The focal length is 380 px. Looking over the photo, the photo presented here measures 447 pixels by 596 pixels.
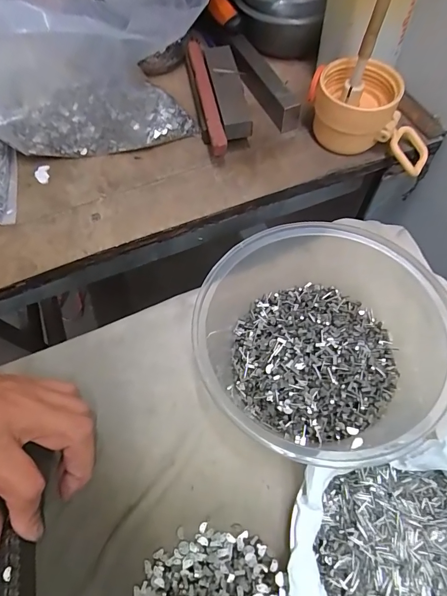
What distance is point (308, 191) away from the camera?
1.066ft

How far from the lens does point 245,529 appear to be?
222 mm

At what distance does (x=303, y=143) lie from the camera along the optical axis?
1.096 feet

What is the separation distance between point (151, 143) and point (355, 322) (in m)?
0.229

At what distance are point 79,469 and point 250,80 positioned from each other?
1.103 feet

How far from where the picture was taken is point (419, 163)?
0.322 meters

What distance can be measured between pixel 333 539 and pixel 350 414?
7.1 centimetres

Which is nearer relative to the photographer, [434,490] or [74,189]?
[434,490]

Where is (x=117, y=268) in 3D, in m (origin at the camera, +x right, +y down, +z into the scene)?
(-0.095, -0.027, 0.339)

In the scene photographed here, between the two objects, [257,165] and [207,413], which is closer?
[207,413]

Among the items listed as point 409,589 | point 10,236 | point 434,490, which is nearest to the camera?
point 409,589

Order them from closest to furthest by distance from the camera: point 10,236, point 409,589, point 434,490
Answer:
point 409,589
point 434,490
point 10,236

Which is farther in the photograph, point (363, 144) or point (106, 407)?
point (363, 144)

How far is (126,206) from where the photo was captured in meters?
0.311

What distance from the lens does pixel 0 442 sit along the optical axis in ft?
0.645

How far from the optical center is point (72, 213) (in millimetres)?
310

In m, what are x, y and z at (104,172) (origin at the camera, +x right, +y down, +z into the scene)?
(-0.103, -0.109, 0.329)

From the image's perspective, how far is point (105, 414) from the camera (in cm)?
25.4

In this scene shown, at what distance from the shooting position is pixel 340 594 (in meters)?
0.204

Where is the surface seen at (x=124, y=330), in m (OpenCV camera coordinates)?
(-0.076, 0.025, 0.291)

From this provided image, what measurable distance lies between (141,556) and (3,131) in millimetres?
344

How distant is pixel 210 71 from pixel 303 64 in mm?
112

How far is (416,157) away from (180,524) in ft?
1.117
